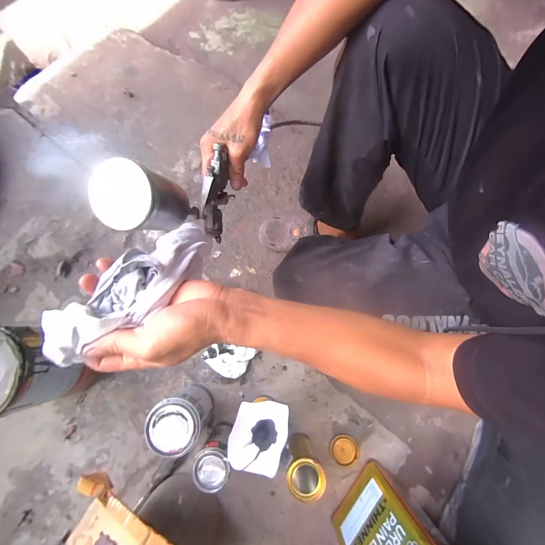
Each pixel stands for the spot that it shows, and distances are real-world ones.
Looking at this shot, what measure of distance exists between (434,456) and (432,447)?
0.02 meters

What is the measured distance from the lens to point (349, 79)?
339 mm

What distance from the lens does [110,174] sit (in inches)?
11.19

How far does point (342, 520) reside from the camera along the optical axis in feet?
1.73

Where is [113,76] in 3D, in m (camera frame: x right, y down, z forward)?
(-0.530, -0.652, 0.835)

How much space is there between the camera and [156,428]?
0.48 metres

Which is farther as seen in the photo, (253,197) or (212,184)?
(253,197)

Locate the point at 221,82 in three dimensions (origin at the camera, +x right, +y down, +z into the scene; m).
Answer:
(-0.173, -0.640, 0.847)

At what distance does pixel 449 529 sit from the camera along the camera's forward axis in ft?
1.58

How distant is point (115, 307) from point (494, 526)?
2.359 ft

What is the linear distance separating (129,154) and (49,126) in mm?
307

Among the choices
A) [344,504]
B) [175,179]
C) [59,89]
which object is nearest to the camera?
[344,504]

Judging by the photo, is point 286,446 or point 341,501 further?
point 341,501

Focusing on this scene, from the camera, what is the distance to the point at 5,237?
684 millimetres

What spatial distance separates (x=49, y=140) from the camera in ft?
2.54

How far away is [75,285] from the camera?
2.173 ft

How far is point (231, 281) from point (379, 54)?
20.91 inches

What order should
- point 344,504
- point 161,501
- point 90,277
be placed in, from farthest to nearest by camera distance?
point 344,504 → point 161,501 → point 90,277

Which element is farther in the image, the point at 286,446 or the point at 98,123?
the point at 98,123

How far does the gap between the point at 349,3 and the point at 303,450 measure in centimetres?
76.1

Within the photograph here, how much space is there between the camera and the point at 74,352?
222 mm

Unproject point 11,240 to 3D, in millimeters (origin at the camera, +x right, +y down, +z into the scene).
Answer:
(-709, -87, 681)

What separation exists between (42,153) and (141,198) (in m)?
0.78
